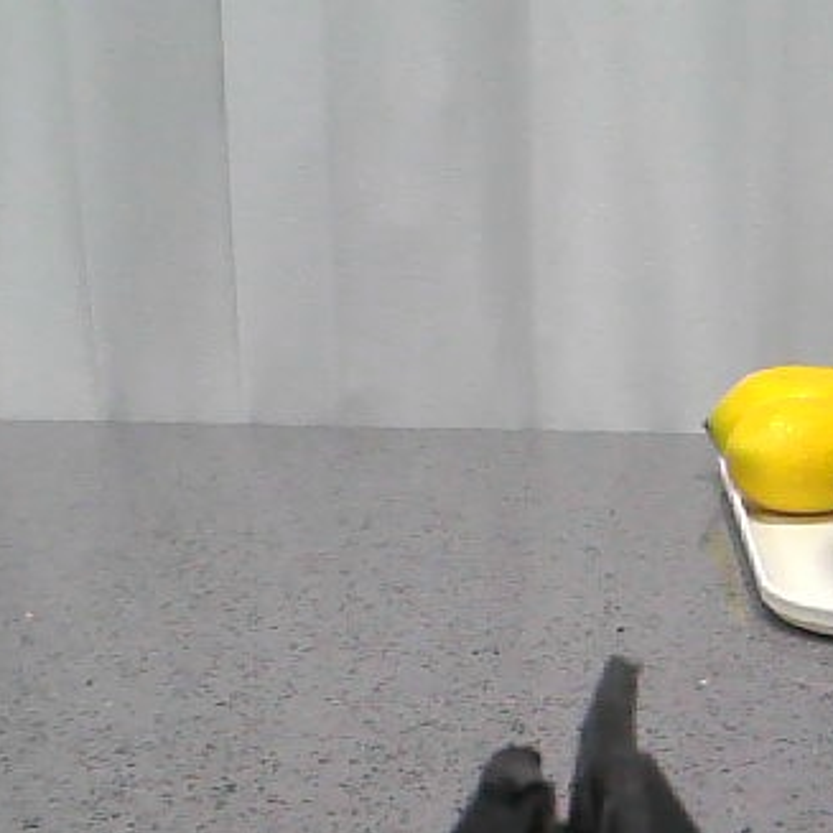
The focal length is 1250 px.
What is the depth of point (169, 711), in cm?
39.2
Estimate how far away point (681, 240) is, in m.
0.755
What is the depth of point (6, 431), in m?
0.768
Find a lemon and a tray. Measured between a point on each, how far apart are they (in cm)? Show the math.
Lemon: pixel (790, 452), depth ≈ 57.7 cm
Tray: pixel (824, 579), depth ≈ 51.5 cm
Gap across the image ≈ 5.8 cm
Depth gap = 57.7 − 51.5 = 6.2 cm
Straight-line distance = √(gap across the image² + depth gap²) = √(5.8² + 6.2²) = 8.5 cm
